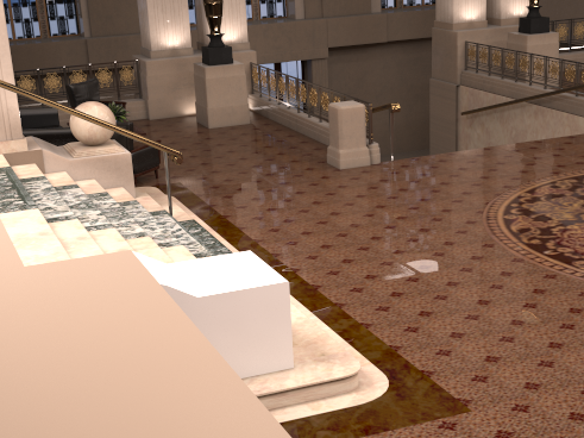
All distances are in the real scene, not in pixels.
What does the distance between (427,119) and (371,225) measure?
17.3 m

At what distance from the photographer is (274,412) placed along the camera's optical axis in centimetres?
717

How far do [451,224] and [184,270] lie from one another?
4.42 metres

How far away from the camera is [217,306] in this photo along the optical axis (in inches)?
283

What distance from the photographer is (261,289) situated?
728 cm

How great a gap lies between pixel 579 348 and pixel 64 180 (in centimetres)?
571

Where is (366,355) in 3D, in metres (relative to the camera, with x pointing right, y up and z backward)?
(0.58, -1.05, -8.04)

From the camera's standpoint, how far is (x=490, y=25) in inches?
808

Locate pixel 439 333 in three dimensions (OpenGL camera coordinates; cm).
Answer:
(119, -93, -838)

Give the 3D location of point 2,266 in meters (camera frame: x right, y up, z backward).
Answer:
(-2.05, -0.34, -7.50)

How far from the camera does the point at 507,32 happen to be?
66.2 feet

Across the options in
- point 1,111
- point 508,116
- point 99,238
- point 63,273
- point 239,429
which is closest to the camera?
point 239,429

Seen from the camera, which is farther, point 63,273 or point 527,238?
point 527,238

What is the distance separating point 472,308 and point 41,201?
4.05 meters

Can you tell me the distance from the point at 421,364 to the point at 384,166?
648cm

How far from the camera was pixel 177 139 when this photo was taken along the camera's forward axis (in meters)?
16.3

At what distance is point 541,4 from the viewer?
25.8 meters

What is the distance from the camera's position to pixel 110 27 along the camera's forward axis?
962 inches

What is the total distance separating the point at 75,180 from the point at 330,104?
13.0 ft

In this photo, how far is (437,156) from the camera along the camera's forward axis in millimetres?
14426

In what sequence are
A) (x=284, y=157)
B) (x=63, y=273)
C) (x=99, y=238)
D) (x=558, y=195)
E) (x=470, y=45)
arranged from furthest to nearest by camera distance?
(x=470, y=45) > (x=284, y=157) > (x=558, y=195) > (x=99, y=238) > (x=63, y=273)

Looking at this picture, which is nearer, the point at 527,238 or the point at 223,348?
the point at 223,348

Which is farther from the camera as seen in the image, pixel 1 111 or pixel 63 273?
pixel 1 111
